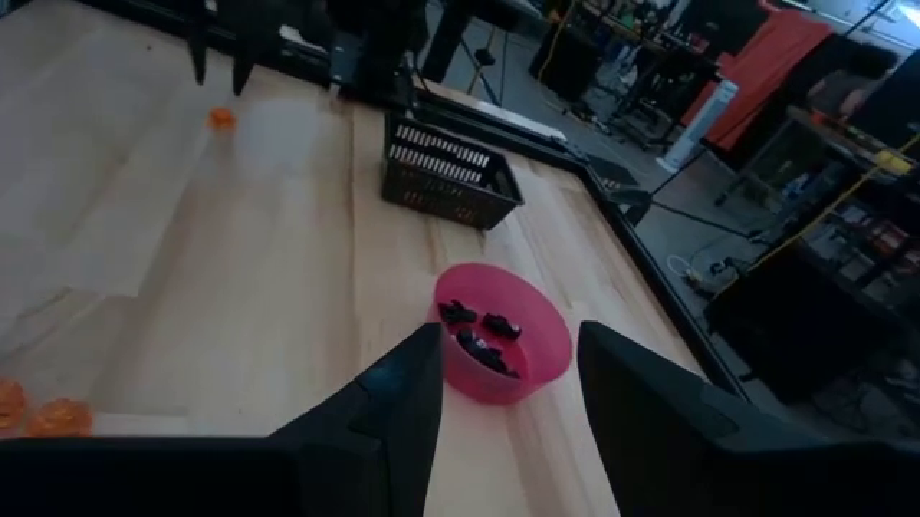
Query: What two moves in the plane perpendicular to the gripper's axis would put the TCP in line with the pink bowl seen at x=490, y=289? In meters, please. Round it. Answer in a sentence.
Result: The gripper should go 0.01 meters to the right and 0.11 meters down.
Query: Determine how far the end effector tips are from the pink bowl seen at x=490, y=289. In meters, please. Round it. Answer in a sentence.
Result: The pink bowl is 0.30 meters away.
